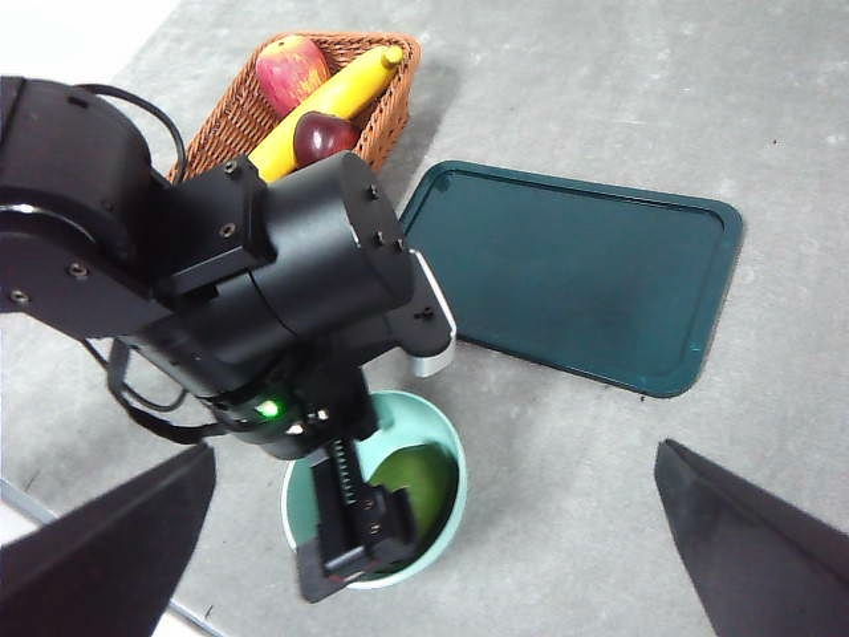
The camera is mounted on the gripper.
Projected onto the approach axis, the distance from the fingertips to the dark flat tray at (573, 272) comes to 34 cm.
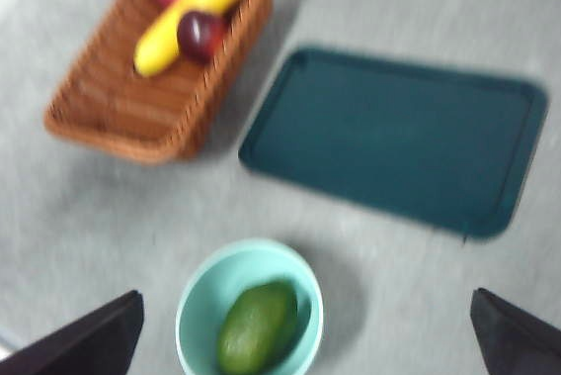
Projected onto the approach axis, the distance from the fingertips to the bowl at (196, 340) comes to 19 cm.
